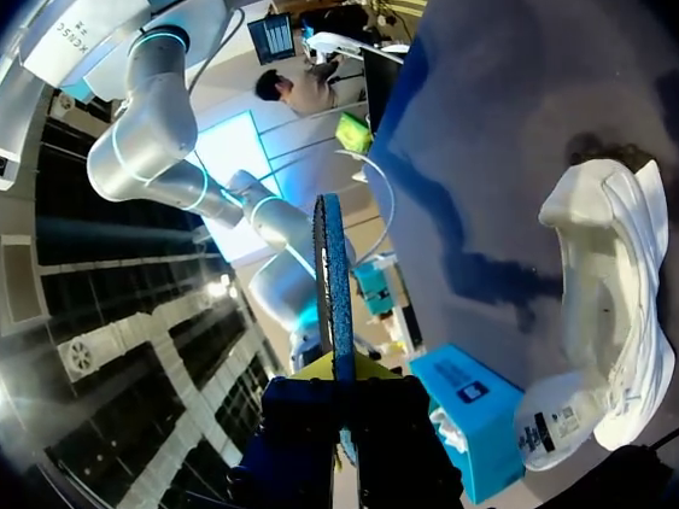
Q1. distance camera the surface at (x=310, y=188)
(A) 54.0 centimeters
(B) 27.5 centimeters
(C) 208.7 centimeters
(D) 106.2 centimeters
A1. C

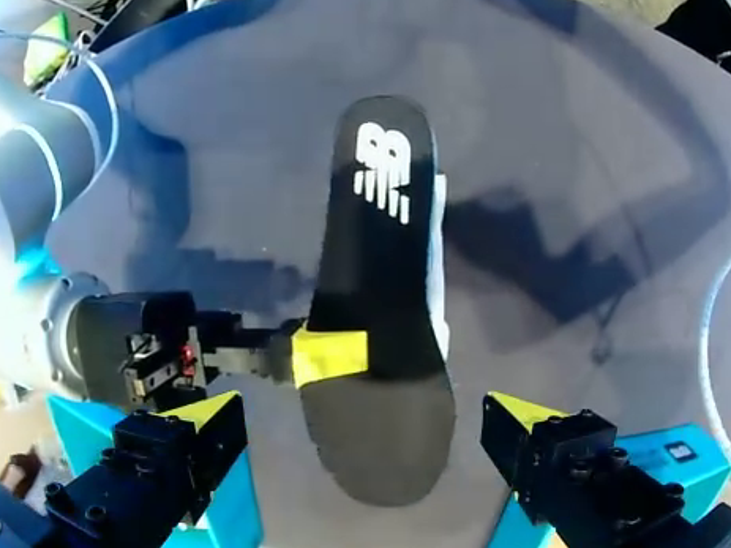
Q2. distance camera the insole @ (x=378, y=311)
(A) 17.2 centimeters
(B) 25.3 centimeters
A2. A

